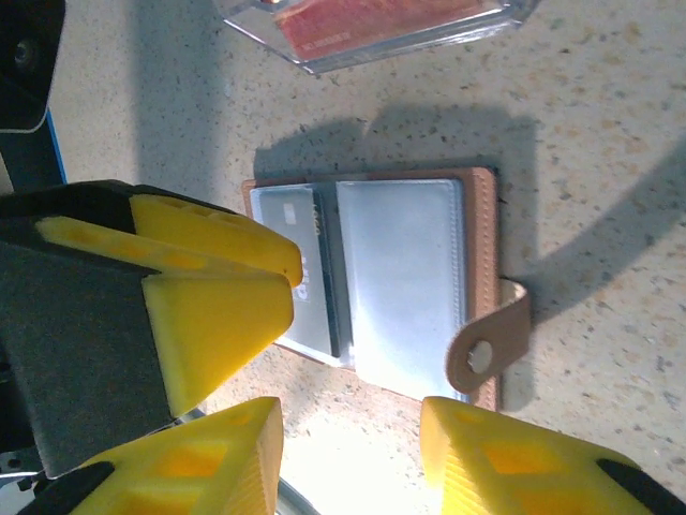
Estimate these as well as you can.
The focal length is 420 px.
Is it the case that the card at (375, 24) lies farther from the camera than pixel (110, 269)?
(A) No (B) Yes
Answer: (B)
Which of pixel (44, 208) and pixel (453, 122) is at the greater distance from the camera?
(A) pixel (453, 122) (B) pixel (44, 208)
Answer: (A)
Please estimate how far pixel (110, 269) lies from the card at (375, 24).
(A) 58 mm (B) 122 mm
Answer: (B)
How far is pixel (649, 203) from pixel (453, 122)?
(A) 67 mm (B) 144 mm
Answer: (A)
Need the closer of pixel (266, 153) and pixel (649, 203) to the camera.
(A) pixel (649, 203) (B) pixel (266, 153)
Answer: (A)
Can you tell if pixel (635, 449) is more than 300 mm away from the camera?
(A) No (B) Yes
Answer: (A)
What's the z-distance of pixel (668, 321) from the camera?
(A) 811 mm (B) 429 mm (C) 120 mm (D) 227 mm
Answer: (C)
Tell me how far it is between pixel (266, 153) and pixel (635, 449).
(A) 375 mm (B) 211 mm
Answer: (B)
